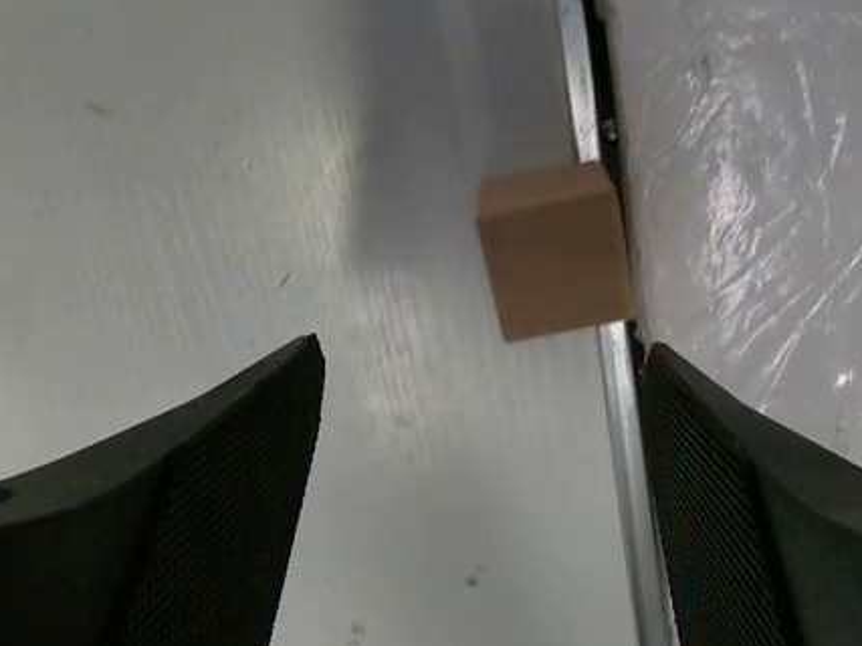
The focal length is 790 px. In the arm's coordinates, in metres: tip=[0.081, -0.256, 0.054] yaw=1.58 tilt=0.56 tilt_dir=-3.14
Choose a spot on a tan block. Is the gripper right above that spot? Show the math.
Tan block: at (554, 251)
Spot straight below the gripper: (483, 309)
Offset right in the picture ≈ 0.015 m
Offset up in the picture ≈ 0.014 m
Picture right, in the arm's axes = (cos(yaw), sin(yaw)) = (cos(1.58), sin(1.58)) = (-0.009, 1.000)
Picture up, in the arm's axes = (-sin(yaw), cos(yaw)) = (-1.000, -0.009)
Move = offset right × picture right + offset up × picture up = 0.015 × (-0.009, 1.000) + 0.014 × (-1.000, -0.009) = (-0.014, 0.015) m
Target = tip + move = (0.081, -0.256) + (-0.014, 0.015) = (0.067, -0.241) m
Length of the move = √((-0.014)² + 0.015²) = 0.021 m
Lined up (within 0.02 m)? 0.021 ≥ 0.02, so no
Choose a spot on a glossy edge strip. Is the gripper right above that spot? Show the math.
Glossy edge strip: at (776, 136)
Spot straight below the gripper: (483, 309)
Offset right in the picture ≈ 0.068 m
Offset up in the picture ≈ 0.033 m
Picture right, in the arm's axes = (cos(yaw), sin(yaw)) = (cos(1.58), sin(1.58)) = (-0.009, 1.000)
Picture up, in the arm's axes = (-sin(yaw), cos(yaw)) = (-1.000, -0.009)
Move = offset right × picture right + offset up × picture up = 0.068 × (-0.009, 1.000) + 0.033 × (-1.000, -0.009) = (-0.034, 0.068) m
Target = tip + move = (0.081, -0.256) + (-0.034, 0.068) = (0.047, -0.188) m
Length of the move = √((-0.034)² + 0.068²) = 0.076 m
Lined up (within 0.02 m)? 0.076 ≥ 0.02, so no
